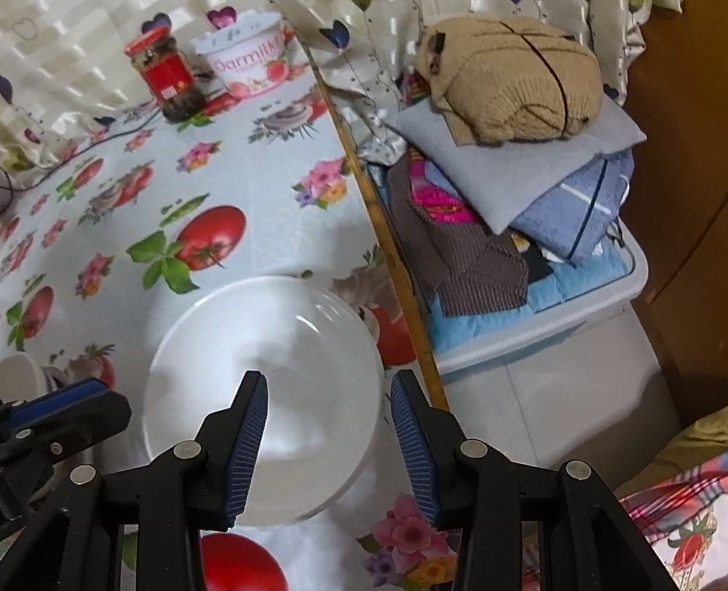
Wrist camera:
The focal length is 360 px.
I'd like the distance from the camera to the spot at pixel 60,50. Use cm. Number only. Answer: 31.3
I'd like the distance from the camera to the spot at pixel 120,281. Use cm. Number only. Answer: 26.8
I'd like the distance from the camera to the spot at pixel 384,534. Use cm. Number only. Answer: 15.0
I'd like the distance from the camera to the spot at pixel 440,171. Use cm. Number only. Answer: 53.9
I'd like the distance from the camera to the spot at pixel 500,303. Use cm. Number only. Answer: 50.7
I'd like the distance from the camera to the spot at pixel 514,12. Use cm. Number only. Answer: 48.2
